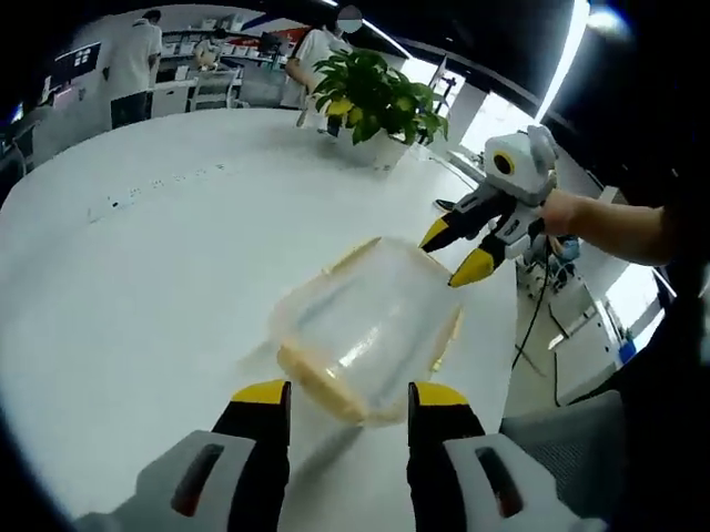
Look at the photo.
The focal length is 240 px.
| depth of the spot at (485,321) (millimeters) | 338 |
| viewer distance to the potted plant near (377,100) (millimeters) | 446 |
| the round white table near (166,288) observed depth (millimeters) | 178 |
